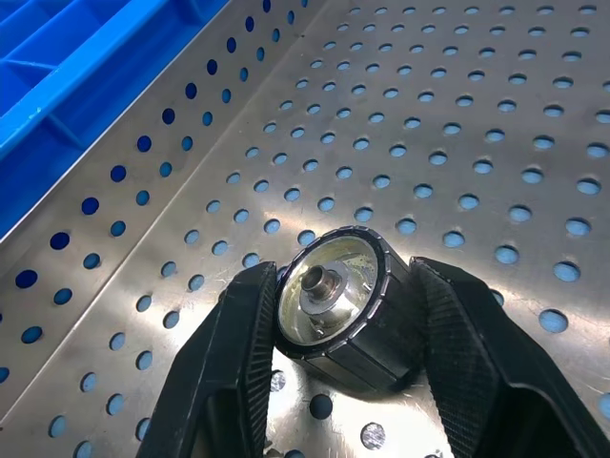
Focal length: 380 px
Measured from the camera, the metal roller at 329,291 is 9 cm away.
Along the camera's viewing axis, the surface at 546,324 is 10 cm out.
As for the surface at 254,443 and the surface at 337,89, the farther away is the surface at 337,89.
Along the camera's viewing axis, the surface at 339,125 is 17 cm out.
